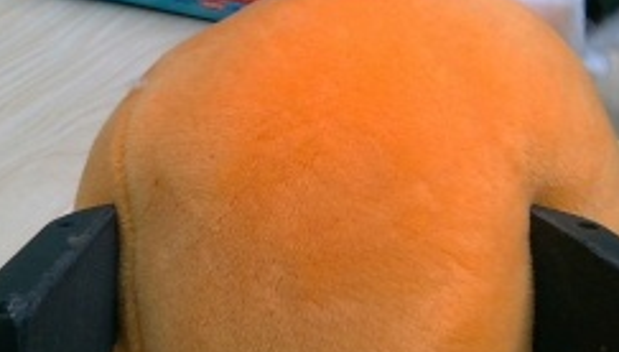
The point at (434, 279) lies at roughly 0.073 m from the camera.
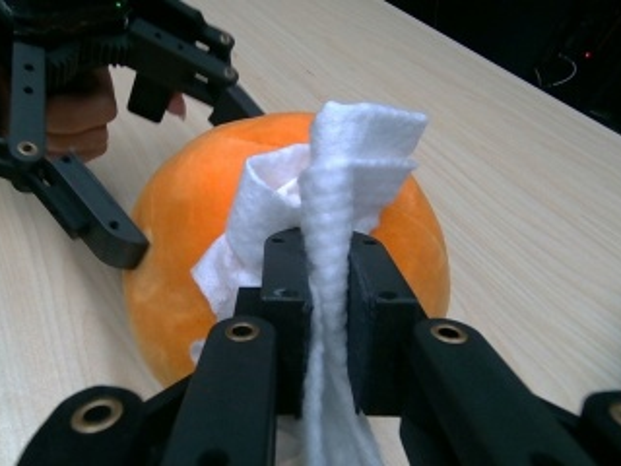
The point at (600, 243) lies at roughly 0.330 m from the camera.
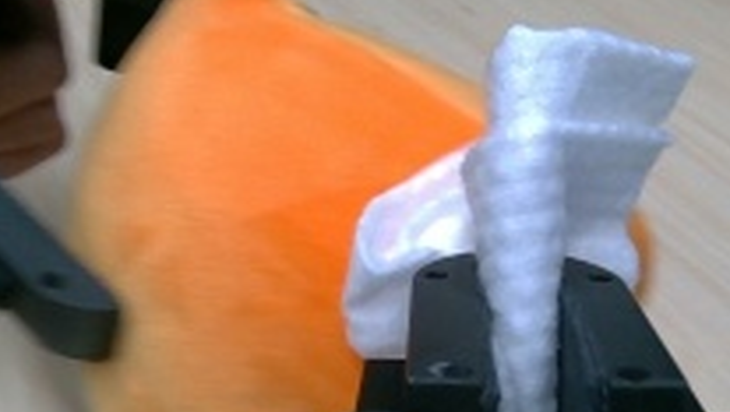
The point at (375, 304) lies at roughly 0.102 m from the camera.
